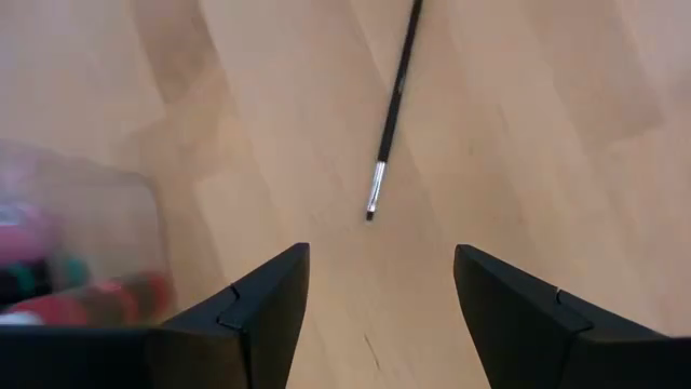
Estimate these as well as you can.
Seen from the wrist camera, the thin black paintbrush at 392,117 is offset from the fingertips by 16 millimetres to the right.
The distance from the camera to the thin black paintbrush at 392,117 comes out to 215 millimetres.
